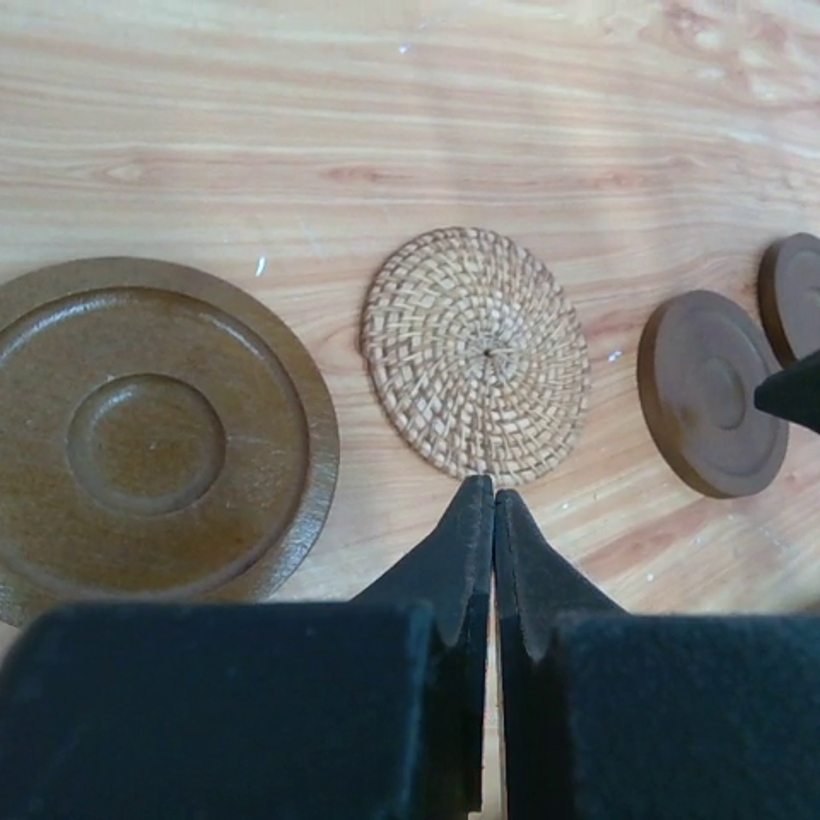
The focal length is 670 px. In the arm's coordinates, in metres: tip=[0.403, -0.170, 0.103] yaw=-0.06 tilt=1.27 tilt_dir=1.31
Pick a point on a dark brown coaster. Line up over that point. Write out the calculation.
Dark brown coaster: pixel (810, 298)
Going straight down, the gripper lands at: (343, 544)
Gap right in the image ≈ 0.286 m
Gap up in the image ≈ 0.185 m
Image right, in the arm's axes = (cos(yaw), sin(yaw)) = (cos(-0.06), sin(-0.06)) = (0.998, -0.060)
Image up, in the arm's axes = (-sin(yaw), cos(yaw)) = (0.060, 0.998)
Move = gap right × image right + gap up × image up = 0.286 × (0.998, -0.060) + 0.185 × (0.060, 0.998) = (0.297, 0.167) m
Goal = tip + move = (0.403, -0.170) + (0.297, 0.167) = (0.700, -0.003) m
Distance to move = √(0.297² + 0.167²) = 0.341 m
Lined up before the move (within 0.02 m)? 0.341 ≥ 0.02, so no
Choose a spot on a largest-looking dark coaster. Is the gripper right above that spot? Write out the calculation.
Largest-looking dark coaster: pixel (702, 357)
Going straight down, the gripper lands at: (343, 544)
Gap right in the image ≈ 0.178 m
Gap up in the image ≈ 0.113 m
Image right, in the arm's axes = (cos(yaw), sin(yaw)) = (cos(-0.06), sin(-0.06)) = (0.998, -0.060)
Image up, in the arm's axes = (-sin(yaw), cos(yaw)) = (0.060, 0.998)
Move = gap right × image right + gap up × image up = 0.178 × (0.998, -0.060) + 0.113 × (0.060, 0.998) = (0.184, 0.102) m
Goal = tip + move = (0.403, -0.170) + (0.184, 0.102) = (0.587, -0.068) m
Distance to move = √(0.184² + 0.102²) = 0.210 m
Lined up (within 0.02 m)? 0.210 ≥ 0.02, so no
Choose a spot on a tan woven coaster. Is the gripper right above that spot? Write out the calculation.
Tan woven coaster: pixel (475, 349)
Going straight down, the gripper lands at: (343, 544)
Gap right in the image ≈ 0.043 m
Gap up in the image ≈ 0.081 m
Image right, in the arm's axes = (cos(yaw), sin(yaw)) = (cos(-0.06), sin(-0.06)) = (0.998, -0.060)
Image up, in the arm's axes = (-sin(yaw), cos(yaw)) = (0.060, 0.998)
Move = gap right × image right + gap up × image up = 0.043 × (0.998, -0.060) + 0.081 × (0.060, 0.998) = (0.048, 0.078) m
Goal = tip + move = (0.403, -0.170) + (0.048, 0.078) = (0.451, -0.092) m
Distance to move = √(0.048² + 0.078²) = 0.092 m
Lined up (within 0.02 m)? 0.092 ≥ 0.02, so no
